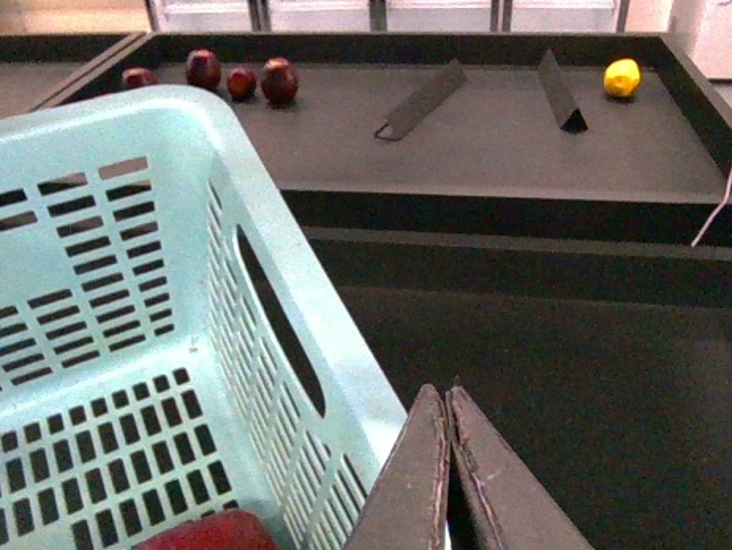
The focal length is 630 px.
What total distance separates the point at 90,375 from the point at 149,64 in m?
1.223

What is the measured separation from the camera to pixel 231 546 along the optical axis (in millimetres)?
313

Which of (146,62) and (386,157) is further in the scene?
(146,62)

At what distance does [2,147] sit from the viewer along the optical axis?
306 millimetres

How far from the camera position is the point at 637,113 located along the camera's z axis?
3.868 ft

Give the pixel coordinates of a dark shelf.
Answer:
(517, 150)

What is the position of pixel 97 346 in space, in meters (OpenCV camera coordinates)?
(-0.171, 0.046, 0.406)

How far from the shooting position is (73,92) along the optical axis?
1216mm

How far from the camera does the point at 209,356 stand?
0.431 metres

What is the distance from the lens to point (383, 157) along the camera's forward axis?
106.5 cm

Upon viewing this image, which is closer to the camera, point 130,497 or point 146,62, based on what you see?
point 130,497

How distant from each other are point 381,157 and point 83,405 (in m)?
0.745

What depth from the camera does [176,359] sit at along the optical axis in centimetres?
43.0

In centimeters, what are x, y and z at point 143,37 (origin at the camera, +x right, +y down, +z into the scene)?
(-52.6, -56.3, 149.5)

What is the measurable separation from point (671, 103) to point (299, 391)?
1.194m

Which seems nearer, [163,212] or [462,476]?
[462,476]

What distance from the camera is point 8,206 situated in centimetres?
32.3

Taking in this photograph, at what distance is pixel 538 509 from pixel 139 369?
1.293ft
